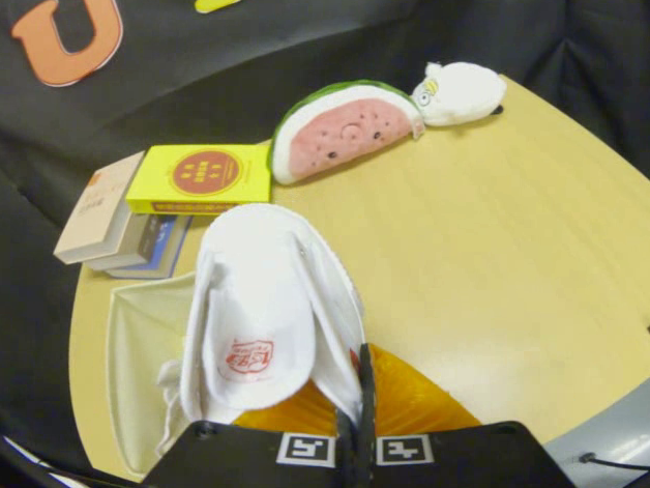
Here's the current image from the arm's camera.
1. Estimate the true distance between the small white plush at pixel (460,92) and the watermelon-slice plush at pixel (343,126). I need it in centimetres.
Roughly 23.5 centimetres.
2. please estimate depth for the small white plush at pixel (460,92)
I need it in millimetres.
Roughly 516 millimetres.
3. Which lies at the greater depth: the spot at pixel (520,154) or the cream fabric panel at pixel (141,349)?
The spot at pixel (520,154) is deeper.
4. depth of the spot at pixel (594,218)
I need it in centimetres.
38.2 centimetres.
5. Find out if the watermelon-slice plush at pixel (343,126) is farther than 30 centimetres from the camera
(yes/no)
yes
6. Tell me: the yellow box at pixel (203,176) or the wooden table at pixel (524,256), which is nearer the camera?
The wooden table, it seems.
